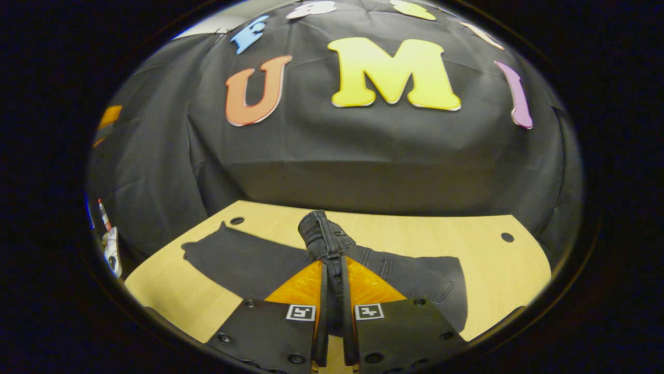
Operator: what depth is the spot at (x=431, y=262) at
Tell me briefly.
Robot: 0.254 meters, roughly.
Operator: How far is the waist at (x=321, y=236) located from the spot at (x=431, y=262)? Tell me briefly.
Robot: Roughly 0.251 meters.
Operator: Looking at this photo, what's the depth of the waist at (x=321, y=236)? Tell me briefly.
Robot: 0.154 meters, roughly.
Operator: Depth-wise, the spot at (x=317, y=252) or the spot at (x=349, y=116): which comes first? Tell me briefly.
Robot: Looks like the spot at (x=317, y=252).
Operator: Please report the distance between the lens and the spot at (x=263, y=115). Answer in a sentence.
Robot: I'd say 0.458 meters.
